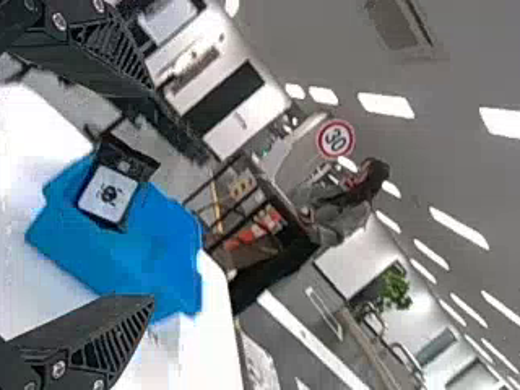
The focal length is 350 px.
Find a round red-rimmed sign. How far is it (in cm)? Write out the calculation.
Location: (337, 134)
Edge pixels: (317, 139), (355, 139)
Size in the image = 355 - 317 = 38 px
True size: about 43.8 cm
Distance from the camera = focal length * true size / size in the image = 350 * 43.8 / 38 = 403.4 cm
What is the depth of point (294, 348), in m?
3.715
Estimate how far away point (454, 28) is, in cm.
259.4
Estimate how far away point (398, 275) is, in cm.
764.0
